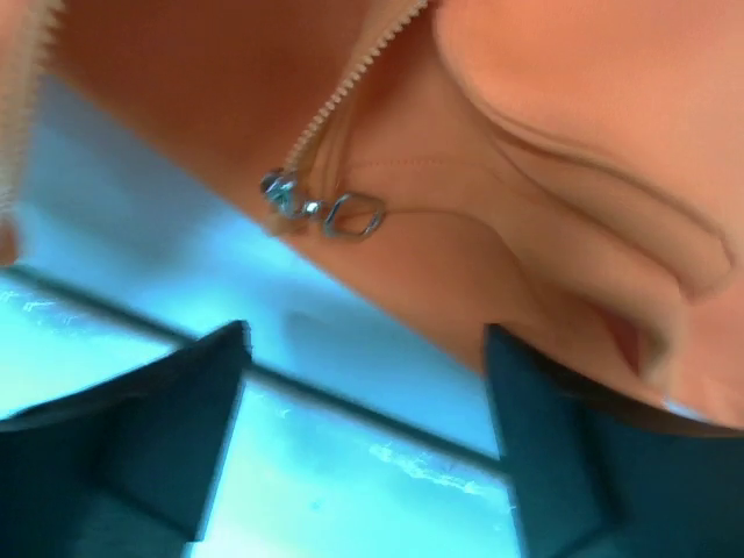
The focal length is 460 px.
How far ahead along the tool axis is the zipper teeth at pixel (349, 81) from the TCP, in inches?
2.4
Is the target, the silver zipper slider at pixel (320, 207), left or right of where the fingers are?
left
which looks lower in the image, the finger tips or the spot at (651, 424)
the spot at (651, 424)
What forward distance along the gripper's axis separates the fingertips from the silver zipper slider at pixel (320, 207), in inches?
1.8
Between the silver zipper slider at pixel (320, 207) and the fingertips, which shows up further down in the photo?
the fingertips
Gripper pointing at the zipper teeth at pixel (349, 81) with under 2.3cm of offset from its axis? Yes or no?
no
